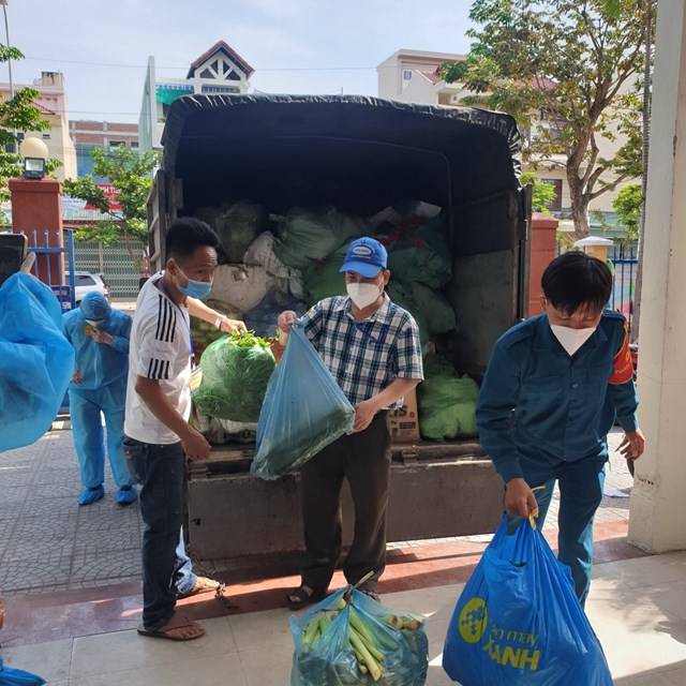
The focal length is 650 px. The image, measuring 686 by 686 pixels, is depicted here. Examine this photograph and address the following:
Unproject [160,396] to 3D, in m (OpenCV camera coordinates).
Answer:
(-0.72, 0.21, 2.55)

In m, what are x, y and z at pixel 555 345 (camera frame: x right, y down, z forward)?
(0.79, 0.01, 2.41)

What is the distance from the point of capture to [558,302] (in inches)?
90.0

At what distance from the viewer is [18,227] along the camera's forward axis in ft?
26.6

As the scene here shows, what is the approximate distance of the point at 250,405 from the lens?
3396mm

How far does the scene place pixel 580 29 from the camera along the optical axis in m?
10.9

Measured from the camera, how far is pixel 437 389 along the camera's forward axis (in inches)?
160

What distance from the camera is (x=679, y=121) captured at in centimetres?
360

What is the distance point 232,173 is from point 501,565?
141 inches

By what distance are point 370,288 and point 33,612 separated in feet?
7.53

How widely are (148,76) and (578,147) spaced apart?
1310 inches

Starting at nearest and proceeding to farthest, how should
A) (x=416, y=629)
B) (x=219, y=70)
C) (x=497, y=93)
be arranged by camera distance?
(x=416, y=629) → (x=497, y=93) → (x=219, y=70)

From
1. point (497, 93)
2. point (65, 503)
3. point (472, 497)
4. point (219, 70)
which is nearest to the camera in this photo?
point (472, 497)

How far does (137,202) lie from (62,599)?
61.7 feet

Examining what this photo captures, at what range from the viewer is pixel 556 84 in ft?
38.3

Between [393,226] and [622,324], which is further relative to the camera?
[393,226]

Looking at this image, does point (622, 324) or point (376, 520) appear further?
point (376, 520)

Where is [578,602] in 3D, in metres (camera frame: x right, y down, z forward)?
(0.78, 0.86, 2.15)

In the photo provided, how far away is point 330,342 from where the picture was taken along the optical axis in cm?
309

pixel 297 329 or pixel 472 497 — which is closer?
pixel 297 329

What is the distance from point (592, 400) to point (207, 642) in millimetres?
1943

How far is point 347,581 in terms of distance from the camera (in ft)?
10.6

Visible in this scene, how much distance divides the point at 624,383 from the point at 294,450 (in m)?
1.43
